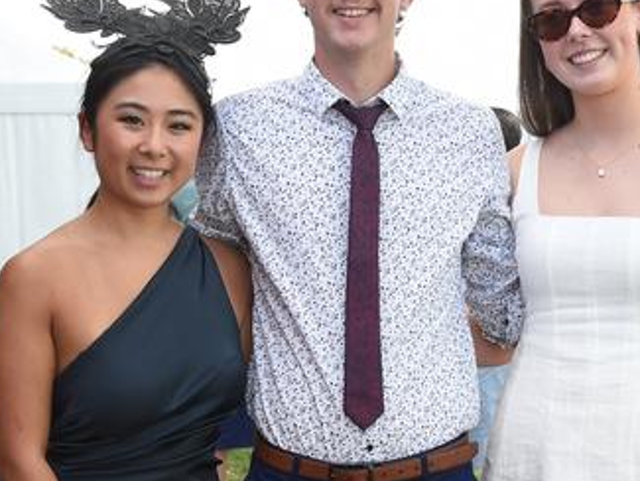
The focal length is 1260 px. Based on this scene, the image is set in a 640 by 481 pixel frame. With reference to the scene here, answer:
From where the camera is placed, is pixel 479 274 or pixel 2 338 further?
pixel 479 274

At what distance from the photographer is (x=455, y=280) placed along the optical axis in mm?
2761

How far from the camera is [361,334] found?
2.59 meters

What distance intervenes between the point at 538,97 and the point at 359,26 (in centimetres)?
49

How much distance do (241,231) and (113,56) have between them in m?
0.48

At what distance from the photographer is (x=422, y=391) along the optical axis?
2.63 m

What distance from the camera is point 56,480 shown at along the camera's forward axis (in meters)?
2.43

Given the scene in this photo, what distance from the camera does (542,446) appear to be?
266cm

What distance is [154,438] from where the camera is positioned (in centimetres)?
246

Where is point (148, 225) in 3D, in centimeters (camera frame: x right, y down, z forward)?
(-35, -3, 260)

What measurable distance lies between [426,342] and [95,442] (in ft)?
2.35

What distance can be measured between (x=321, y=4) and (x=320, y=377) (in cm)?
83

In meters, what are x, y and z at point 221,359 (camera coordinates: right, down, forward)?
(-0.20, 0.24, 2.54)

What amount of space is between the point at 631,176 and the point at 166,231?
995 mm

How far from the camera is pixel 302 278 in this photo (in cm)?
266

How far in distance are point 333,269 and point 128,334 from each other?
1.53 ft

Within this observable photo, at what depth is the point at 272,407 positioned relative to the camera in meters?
2.65

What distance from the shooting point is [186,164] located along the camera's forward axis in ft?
8.47

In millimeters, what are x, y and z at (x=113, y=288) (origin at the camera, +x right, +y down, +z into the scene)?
(-405, 95, 2486)
